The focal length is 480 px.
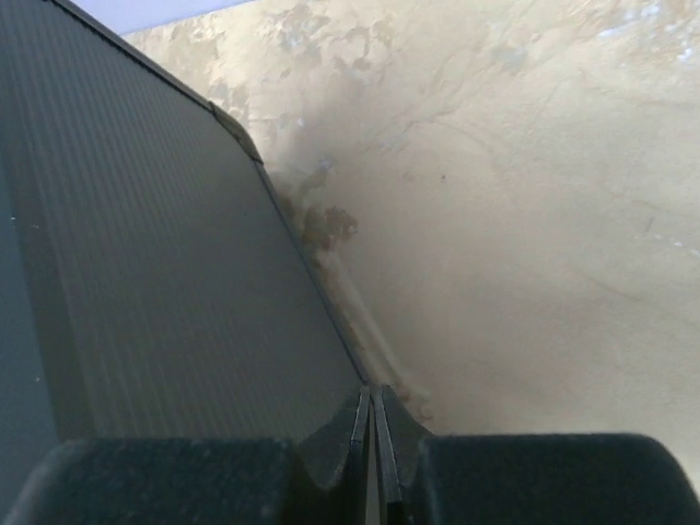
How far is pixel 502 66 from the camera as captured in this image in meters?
0.270

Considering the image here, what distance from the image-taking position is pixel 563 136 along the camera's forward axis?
246 millimetres

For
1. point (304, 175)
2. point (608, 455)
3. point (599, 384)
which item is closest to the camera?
point (608, 455)

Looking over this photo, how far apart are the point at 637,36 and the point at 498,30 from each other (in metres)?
0.078

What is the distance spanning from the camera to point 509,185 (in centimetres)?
26.8

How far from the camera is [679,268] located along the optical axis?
209mm

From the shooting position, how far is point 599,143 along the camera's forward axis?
0.764 feet

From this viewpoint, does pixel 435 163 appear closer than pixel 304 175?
Yes

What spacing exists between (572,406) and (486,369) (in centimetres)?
5.3

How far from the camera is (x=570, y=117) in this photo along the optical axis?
244 millimetres

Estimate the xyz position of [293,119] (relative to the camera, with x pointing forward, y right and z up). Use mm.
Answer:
(402, -46, 119)

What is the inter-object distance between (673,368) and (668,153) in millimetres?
100

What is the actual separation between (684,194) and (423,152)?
0.497 feet

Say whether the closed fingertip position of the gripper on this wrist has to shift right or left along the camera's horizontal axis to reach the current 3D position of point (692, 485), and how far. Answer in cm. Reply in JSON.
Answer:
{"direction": "right", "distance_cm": 1.6}

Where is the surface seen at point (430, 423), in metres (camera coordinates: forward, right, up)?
(0.306, 0.053, -0.105)

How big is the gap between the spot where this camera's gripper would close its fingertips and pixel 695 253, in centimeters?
16.6

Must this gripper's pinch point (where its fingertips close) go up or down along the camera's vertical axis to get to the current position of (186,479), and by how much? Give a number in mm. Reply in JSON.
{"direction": "up", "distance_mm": 23}

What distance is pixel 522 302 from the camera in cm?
26.3

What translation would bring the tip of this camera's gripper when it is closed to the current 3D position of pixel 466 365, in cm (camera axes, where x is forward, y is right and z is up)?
(14.2, 6.5, -2.6)

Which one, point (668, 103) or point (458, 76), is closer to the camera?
point (668, 103)

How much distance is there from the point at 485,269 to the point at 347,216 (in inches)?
4.77

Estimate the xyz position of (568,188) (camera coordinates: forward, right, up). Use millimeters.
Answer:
(244, 116, 39)

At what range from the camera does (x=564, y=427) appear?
0.805ft

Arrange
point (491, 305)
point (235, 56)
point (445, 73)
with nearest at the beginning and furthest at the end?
point (491, 305), point (445, 73), point (235, 56)

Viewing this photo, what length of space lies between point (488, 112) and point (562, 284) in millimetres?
110

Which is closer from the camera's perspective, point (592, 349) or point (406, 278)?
point (592, 349)

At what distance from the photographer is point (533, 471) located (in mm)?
31
